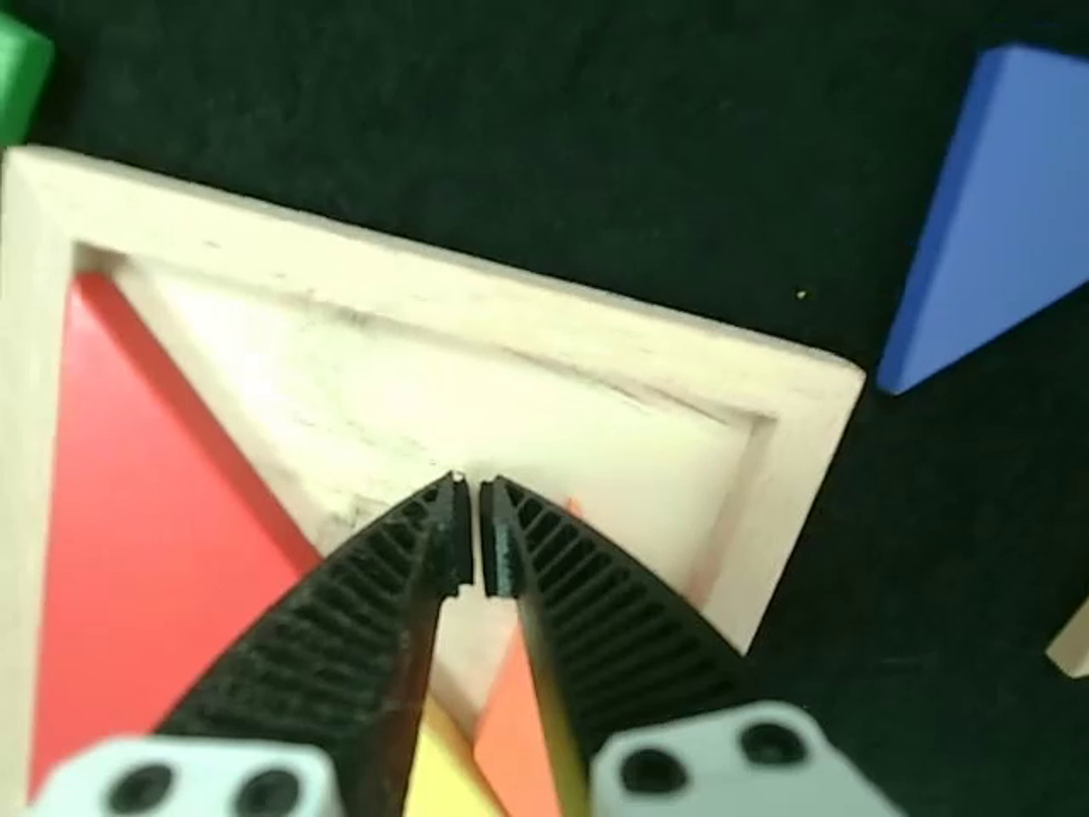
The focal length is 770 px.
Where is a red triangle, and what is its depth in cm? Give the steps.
Pixel: (172, 543)
Opposite edges: (52, 530), (315, 552)
Size in the image = sqrt((315 - 52)^2 + (552 - 530)^2) = 264 px
Actual size ≈ 4.1 cm
Distance = focal length * actual size / size in the image = 770 * 4.1 / 264 = 12.0 cm
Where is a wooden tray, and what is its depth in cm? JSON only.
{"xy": [368, 365], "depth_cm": 12.2}
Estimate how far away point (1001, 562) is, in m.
0.134
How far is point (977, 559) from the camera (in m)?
0.134
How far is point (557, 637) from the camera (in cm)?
9.4
